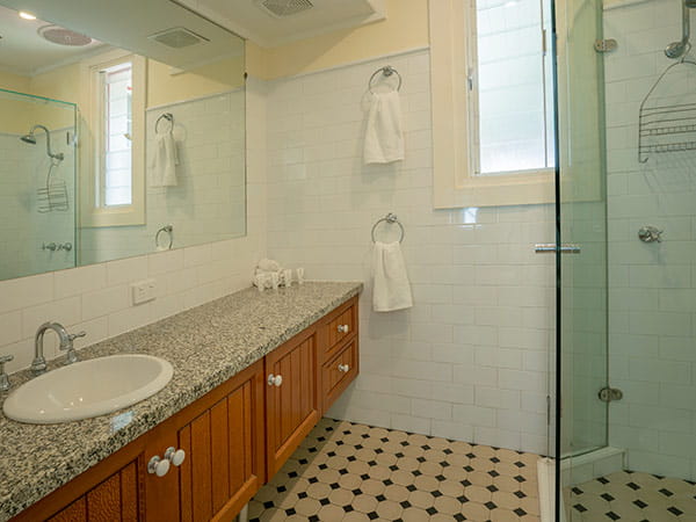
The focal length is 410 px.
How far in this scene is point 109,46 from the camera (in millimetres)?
1531

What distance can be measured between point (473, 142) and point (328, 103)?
0.89 m

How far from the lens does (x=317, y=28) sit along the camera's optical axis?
2.49 meters

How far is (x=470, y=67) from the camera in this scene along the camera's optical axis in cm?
226

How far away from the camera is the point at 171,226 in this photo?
1.87 m

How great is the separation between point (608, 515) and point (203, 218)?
1.99m

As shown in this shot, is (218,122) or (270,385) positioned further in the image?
(218,122)

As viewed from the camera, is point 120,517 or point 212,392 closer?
point 120,517

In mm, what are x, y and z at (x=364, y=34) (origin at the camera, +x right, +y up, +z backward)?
(95, 1326, -2408)

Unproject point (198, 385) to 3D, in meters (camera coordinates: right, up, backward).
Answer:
(-0.41, -0.34, -1.11)

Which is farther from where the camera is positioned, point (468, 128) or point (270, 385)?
point (468, 128)

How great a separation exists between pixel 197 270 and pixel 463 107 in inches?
65.3

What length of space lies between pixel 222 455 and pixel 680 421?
4.83 feet

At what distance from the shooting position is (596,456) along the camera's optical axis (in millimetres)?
1415

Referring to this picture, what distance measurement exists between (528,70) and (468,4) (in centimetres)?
49

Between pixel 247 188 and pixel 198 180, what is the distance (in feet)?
1.65

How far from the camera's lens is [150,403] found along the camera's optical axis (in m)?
0.99

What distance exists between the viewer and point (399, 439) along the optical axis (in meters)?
2.38

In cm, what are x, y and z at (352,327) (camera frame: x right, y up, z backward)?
(2, -39, -243)

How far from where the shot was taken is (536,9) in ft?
7.08

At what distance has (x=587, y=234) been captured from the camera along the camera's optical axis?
153 centimetres

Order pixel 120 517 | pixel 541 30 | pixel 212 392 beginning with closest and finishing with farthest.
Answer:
pixel 120 517 < pixel 212 392 < pixel 541 30

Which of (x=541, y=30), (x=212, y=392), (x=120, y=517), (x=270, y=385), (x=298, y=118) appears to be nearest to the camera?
(x=120, y=517)
